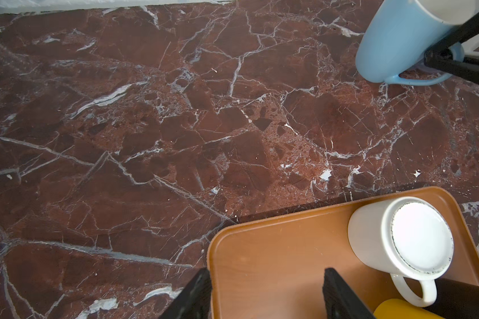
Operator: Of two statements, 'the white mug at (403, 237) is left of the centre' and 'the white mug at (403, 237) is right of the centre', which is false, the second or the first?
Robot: the first
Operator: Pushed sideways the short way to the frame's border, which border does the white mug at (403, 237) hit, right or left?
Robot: right
